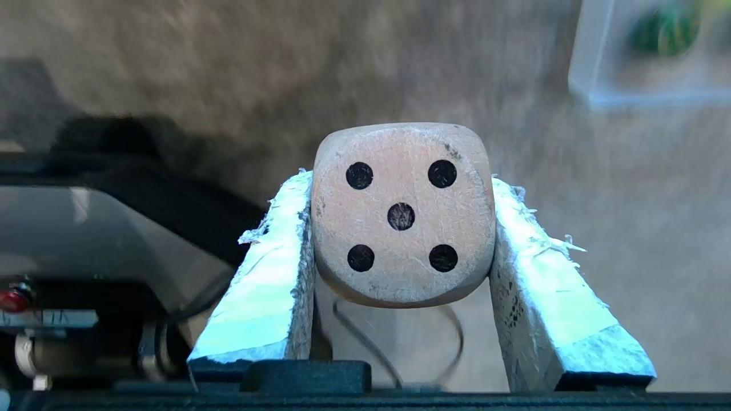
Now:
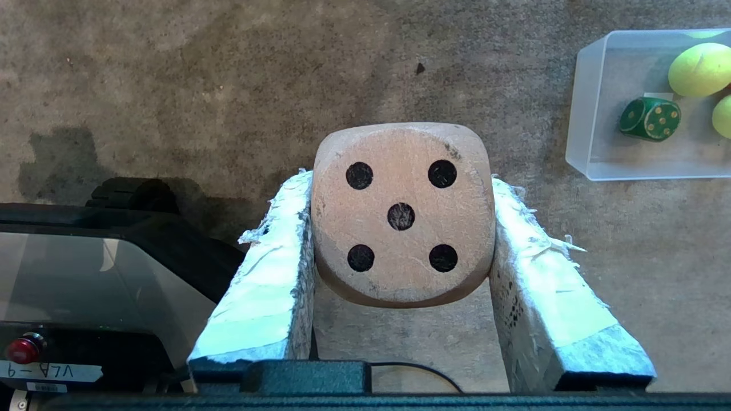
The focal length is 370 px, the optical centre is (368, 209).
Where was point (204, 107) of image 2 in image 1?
[167, 29]
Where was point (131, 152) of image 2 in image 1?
[94, 85]
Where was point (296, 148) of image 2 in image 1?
[276, 75]
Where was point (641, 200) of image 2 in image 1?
[643, 123]
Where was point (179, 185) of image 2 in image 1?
[152, 121]
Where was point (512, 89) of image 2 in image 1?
[514, 0]
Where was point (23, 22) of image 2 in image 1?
out of view
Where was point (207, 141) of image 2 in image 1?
[176, 69]
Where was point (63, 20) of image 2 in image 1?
out of view
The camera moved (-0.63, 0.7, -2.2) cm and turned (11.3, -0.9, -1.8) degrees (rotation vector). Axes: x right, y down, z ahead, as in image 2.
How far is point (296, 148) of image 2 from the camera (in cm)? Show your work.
In image 1: (276, 75)
Lens distortion: small
Corrected for the turn = (276, 75) rotated by (-11.3, 0.9, 1.8) degrees = (289, 151)
Shift in x = 289 − 296 = -7 px, too small to triangulate
Depth by eye ≈ 55.7 cm
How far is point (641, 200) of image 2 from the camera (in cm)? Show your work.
In image 1: (643, 123)
Lens distortion: small
Corrected for the turn = (643, 123) rotated by (-11.3, 0.9, 1.8) degrees = (647, 205)
Shift in x = 647 − 641 = 6 px, too small to triangulate
Depth by eye ≈ 57.7 cm
